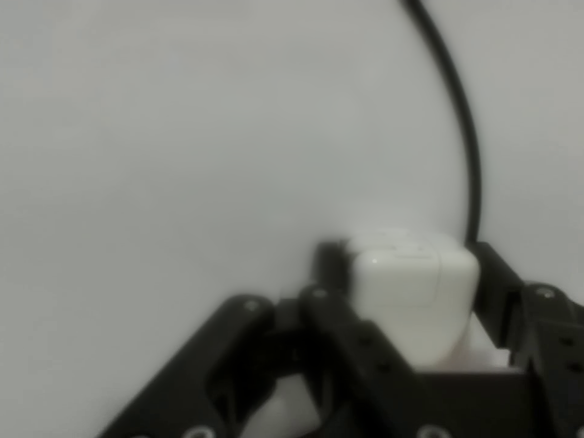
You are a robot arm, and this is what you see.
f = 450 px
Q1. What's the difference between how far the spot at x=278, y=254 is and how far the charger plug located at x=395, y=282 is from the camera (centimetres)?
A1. 3.1 cm

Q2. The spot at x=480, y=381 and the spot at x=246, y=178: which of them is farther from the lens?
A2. the spot at x=246, y=178

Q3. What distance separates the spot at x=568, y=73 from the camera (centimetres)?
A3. 16.5 cm

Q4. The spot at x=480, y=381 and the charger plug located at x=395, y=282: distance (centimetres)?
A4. 5.7 cm

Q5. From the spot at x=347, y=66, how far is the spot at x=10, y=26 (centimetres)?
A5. 10.5 cm

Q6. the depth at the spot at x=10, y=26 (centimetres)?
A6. 14.1 cm

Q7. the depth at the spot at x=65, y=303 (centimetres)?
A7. 17.2 cm

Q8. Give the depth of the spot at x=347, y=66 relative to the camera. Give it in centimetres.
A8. 15.5 cm

